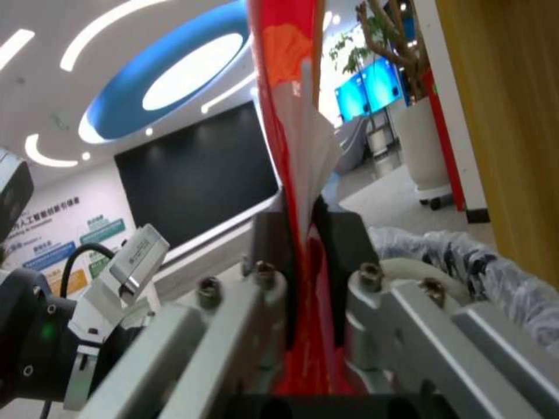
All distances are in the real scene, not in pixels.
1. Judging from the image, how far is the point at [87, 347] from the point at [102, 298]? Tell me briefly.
About 2.7 centimetres.
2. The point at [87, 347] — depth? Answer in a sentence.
It's roughly 18.9 centimetres from the lens.
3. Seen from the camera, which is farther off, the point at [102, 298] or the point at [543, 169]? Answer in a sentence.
The point at [543, 169] is further away.
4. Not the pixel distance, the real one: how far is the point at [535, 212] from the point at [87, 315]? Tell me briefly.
Around 72.4 centimetres, point to point.
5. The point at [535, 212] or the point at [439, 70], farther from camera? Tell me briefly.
Looks like the point at [439, 70].
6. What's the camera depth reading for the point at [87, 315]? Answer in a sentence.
That's 19.6 centimetres.
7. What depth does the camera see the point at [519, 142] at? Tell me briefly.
Depth: 53.0 centimetres.
